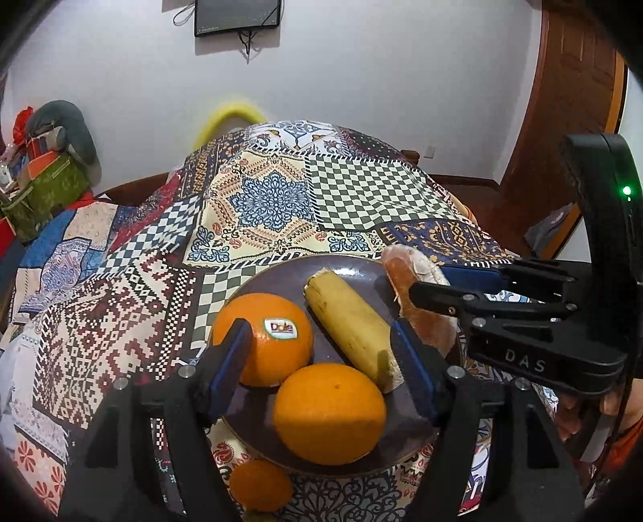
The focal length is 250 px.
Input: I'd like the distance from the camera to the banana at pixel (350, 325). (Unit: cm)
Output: 16.6
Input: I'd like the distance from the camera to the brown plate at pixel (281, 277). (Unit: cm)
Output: 22.2
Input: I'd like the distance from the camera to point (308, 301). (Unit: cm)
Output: 20.3
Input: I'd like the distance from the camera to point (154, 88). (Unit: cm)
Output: 79.5
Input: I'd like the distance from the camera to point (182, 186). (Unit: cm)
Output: 39.5
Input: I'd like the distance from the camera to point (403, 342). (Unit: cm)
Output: 9.5
